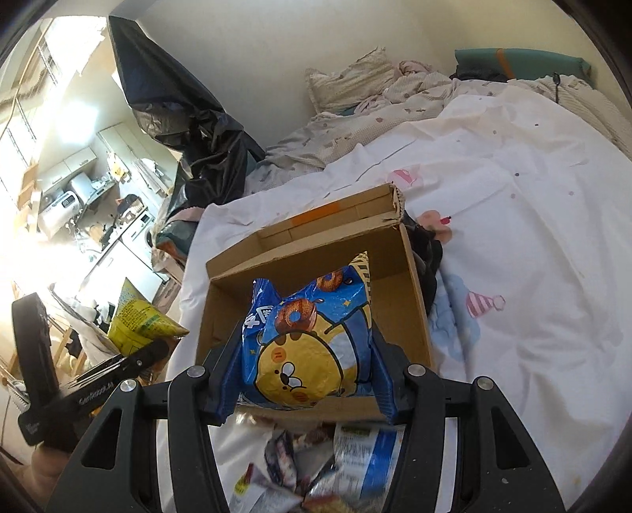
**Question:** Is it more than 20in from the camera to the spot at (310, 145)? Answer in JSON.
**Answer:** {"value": true}

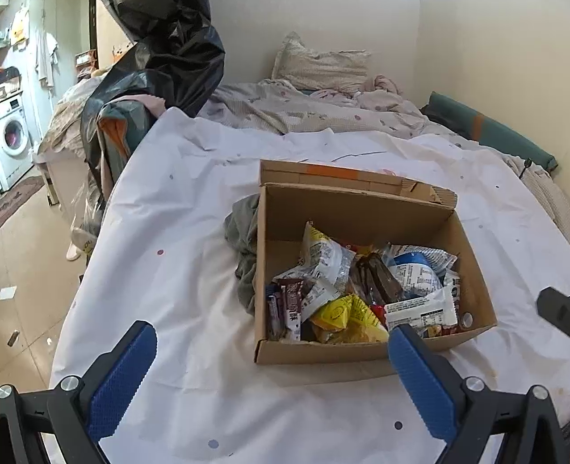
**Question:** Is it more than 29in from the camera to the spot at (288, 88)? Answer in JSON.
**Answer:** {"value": true}

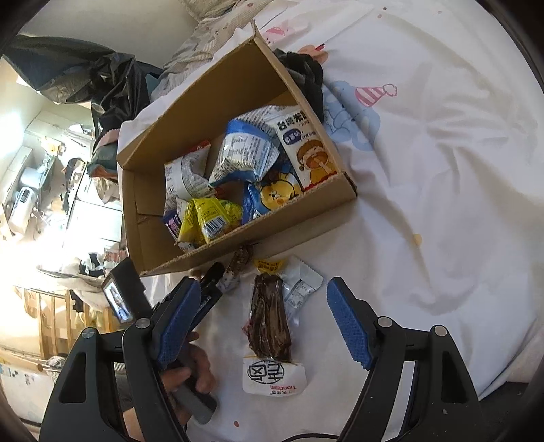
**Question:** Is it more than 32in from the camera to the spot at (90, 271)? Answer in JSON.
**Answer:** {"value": true}

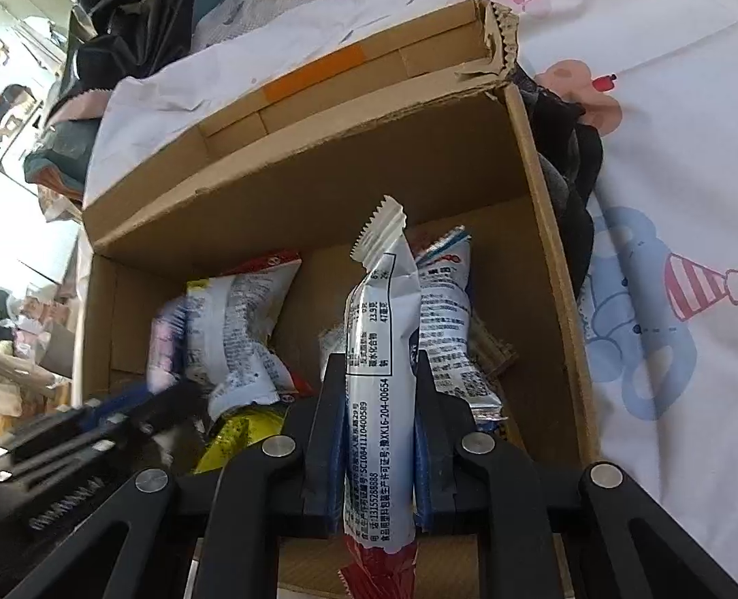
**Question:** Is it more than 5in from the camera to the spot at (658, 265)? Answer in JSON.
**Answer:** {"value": true}

